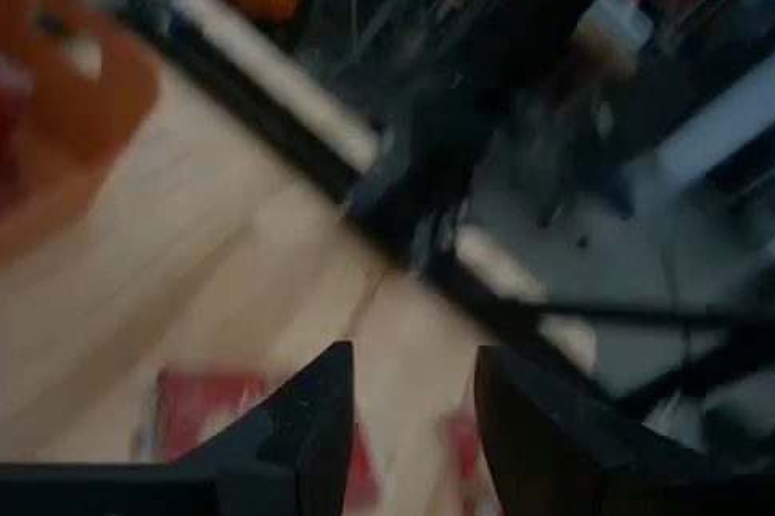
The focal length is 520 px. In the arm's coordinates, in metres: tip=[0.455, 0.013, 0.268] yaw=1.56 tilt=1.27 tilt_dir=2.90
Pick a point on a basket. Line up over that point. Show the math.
Basket: at (90, 106)
Spot straight below the gripper: below the image
Offset right in the image ≈ -0.137 m
Offset up in the image ≈ 0.301 m
Image right, in the arm's axes = (cos(yaw), sin(yaw)) = (cos(1.56), sin(1.56)) = (0.011, 1.000)
Image up, in the arm's axes = (-sin(yaw), cos(yaw)) = (-1.000, 0.011)
Move = offset right * image right + offset up * image up = -0.137 * (0.011, 1.000) + 0.301 * (-1.000, 0.011) = (-0.303, -0.134) m
Target = tip + move = (0.455, 0.013) + (-0.303, -0.134) = (0.152, -0.121) m
Length of the move = sqrt((-0.303)^2 + (-0.134)^2) = 0.331 m
Already lined up (within 0.02 m)? 0.331 >= 0.02, so no
